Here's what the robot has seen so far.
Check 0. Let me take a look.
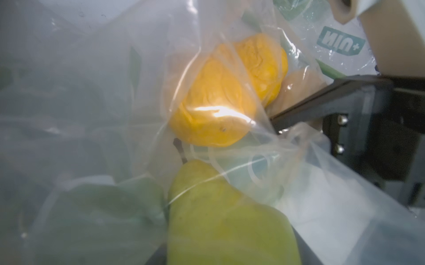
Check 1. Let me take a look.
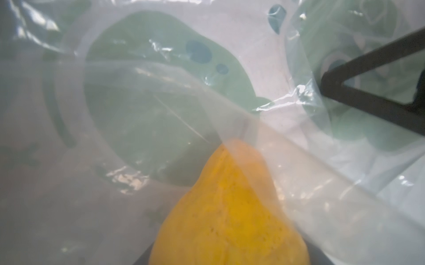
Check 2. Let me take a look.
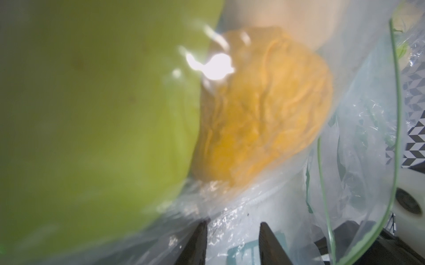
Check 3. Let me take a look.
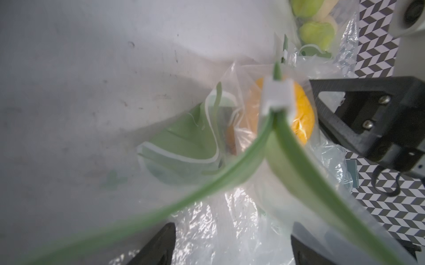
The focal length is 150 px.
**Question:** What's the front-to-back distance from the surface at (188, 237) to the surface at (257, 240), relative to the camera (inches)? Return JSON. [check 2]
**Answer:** {"estimate_in": 1.1}

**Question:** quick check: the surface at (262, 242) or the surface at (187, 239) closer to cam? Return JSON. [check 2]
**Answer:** {"estimate": "surface at (262, 242)"}

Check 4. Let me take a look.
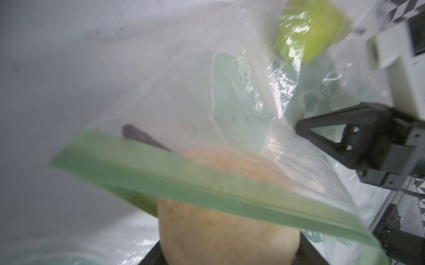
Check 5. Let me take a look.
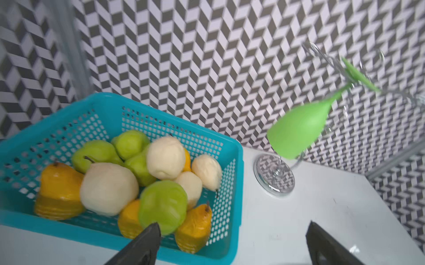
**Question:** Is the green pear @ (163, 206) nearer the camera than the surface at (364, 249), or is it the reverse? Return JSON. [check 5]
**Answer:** {"estimate": "green pear @ (163, 206)"}

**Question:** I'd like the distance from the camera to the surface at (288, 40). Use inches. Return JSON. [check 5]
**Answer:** {"estimate_in": 14.1}

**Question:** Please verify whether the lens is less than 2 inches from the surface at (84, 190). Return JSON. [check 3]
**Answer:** {"estimate": false}

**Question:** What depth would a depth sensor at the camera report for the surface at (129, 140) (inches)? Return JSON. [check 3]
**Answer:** {"estimate_in": 3.4}

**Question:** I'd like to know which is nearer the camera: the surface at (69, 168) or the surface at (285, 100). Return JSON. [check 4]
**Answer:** {"estimate": "surface at (69, 168)"}

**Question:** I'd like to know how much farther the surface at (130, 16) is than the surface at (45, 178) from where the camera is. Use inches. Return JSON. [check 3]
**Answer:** {"estimate_in": 1.1}

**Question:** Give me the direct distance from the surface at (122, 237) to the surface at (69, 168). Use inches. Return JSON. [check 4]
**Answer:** {"estimate_in": 2.6}

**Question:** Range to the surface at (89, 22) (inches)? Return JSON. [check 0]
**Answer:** {"estimate_in": 5.1}

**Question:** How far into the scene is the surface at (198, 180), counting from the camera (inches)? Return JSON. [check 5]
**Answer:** {"estimate_in": 12.7}

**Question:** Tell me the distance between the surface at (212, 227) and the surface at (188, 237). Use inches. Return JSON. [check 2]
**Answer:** {"estimate_in": 1.0}

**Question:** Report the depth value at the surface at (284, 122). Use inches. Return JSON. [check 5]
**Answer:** {"estimate_in": 11.6}

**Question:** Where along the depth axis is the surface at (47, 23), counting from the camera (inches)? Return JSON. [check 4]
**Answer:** {"estimate_in": 4.2}

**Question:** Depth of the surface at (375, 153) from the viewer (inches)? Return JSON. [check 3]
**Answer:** {"estimate_in": 5.1}

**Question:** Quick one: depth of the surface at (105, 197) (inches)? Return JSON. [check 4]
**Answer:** {"estimate_in": 4.7}

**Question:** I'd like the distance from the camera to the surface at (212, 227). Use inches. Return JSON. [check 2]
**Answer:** {"estimate_in": 5.6}

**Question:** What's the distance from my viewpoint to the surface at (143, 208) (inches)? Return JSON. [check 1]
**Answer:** {"estimate_in": 3.9}

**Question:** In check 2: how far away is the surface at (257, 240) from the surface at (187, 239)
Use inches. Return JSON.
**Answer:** {"estimate_in": 3.1}

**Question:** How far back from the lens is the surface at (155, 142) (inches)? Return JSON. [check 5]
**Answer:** {"estimate_in": 11.3}

